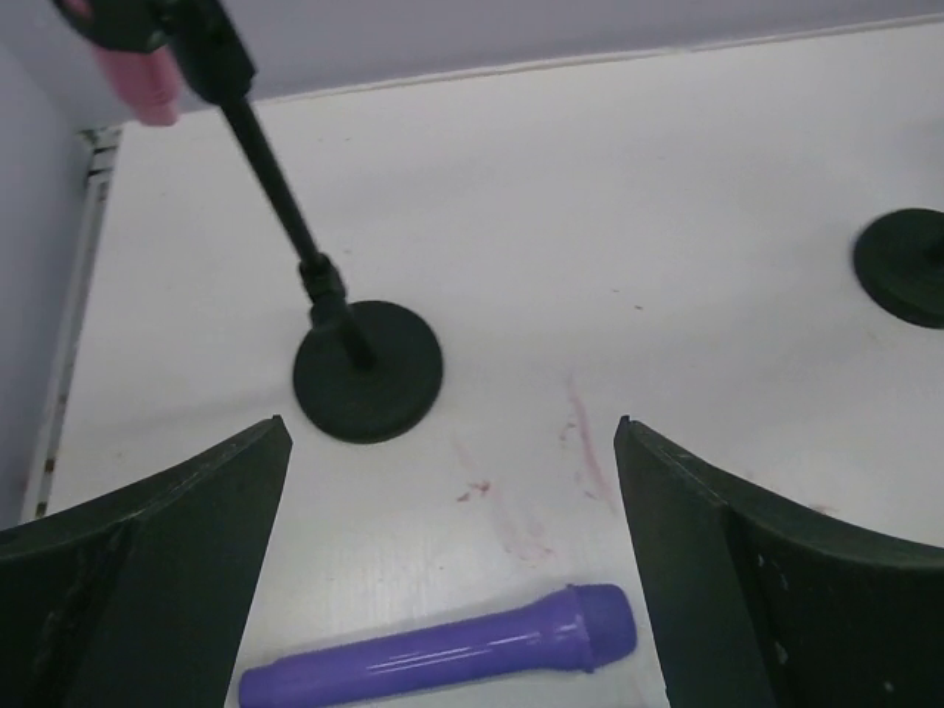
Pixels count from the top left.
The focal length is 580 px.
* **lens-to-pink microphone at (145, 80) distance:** 23 cm
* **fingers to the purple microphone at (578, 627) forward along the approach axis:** 1 cm
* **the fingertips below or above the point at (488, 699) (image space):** above
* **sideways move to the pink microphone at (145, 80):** 13 cm to the left
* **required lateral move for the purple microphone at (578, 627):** right
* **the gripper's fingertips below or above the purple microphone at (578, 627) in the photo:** above
